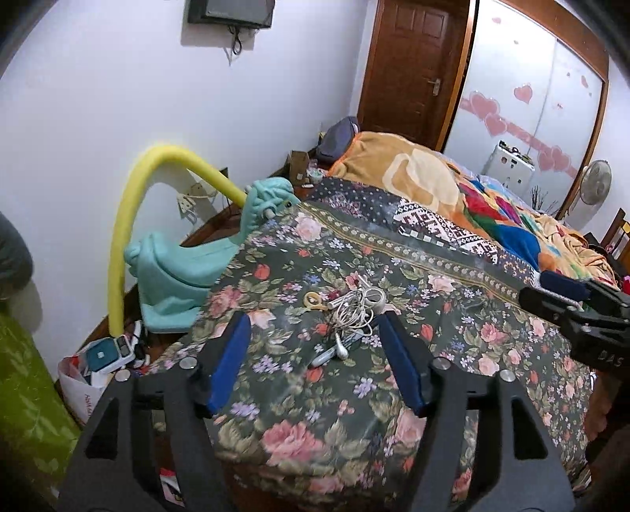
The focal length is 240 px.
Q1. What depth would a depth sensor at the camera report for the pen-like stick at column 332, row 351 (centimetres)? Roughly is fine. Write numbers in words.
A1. Twenty-eight centimetres

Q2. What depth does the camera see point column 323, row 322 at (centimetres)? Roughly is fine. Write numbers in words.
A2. Thirty-one centimetres

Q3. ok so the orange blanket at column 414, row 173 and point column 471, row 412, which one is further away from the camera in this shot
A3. The orange blanket at column 414, row 173

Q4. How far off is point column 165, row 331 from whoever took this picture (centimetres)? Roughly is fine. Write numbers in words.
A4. Sixty-two centimetres

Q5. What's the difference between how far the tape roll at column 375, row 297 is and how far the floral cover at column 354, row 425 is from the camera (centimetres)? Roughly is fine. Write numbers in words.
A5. Sixteen centimetres

